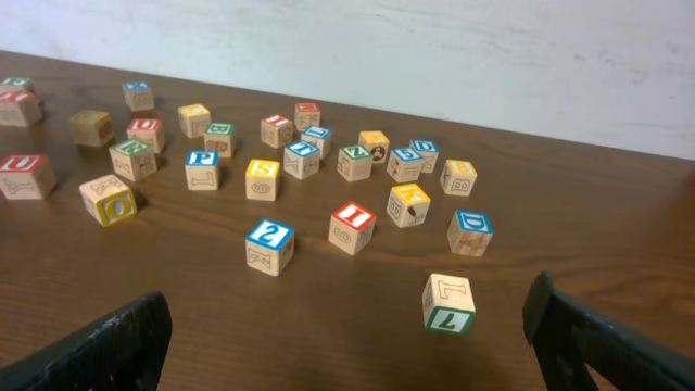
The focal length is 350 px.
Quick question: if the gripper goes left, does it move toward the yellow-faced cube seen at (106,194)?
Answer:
yes
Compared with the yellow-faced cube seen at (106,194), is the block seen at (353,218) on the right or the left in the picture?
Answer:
right
